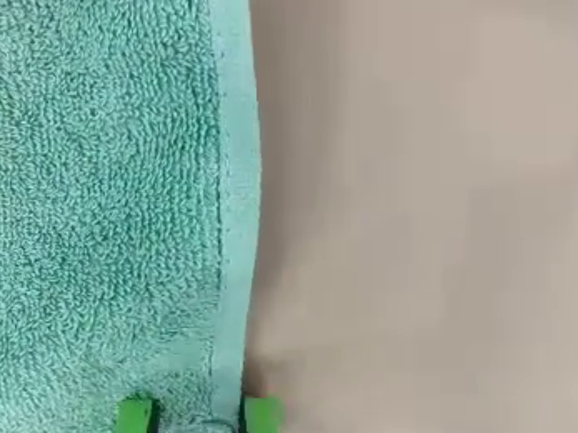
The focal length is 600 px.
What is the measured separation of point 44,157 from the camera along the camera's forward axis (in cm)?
12.6

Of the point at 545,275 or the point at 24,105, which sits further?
the point at 545,275

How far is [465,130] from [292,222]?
0.158ft

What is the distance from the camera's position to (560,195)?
0.15m

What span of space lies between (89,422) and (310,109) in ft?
0.32

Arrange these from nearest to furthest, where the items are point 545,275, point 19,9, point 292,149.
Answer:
1. point 19,9
2. point 292,149
3. point 545,275

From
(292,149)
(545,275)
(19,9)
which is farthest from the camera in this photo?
(545,275)

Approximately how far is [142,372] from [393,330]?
0.214ft

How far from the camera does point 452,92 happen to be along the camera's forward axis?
5.52 inches

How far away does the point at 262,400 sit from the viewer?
141 millimetres

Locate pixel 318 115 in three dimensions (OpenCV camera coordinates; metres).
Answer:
(0.007, -0.023, 0.136)

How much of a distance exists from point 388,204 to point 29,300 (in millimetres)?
89

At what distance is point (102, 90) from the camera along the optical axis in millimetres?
124

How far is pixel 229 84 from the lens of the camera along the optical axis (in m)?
0.13

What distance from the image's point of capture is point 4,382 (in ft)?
0.45

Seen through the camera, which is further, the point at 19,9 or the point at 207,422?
the point at 207,422

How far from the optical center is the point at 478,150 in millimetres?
145

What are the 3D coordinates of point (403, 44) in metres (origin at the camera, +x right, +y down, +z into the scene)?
(0.027, -0.040, 0.135)

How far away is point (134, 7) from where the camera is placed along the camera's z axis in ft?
0.40

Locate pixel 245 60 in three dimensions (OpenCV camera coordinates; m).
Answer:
(-0.009, -0.033, 0.126)

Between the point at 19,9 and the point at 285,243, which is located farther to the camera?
the point at 285,243

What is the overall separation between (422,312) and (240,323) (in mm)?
48

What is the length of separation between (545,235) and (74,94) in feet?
0.41
